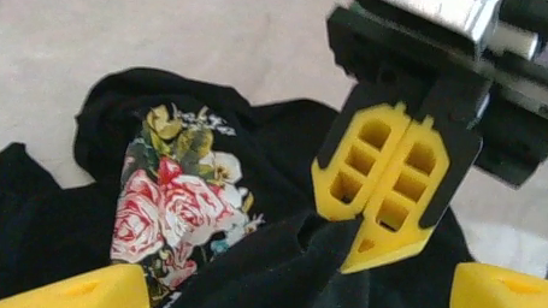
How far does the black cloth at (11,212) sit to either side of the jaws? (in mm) Roughly 228 mm to the left.
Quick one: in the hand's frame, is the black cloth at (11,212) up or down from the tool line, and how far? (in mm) It's 166 mm down.
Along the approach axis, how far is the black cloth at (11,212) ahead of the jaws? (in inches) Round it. Roughly 9 in.
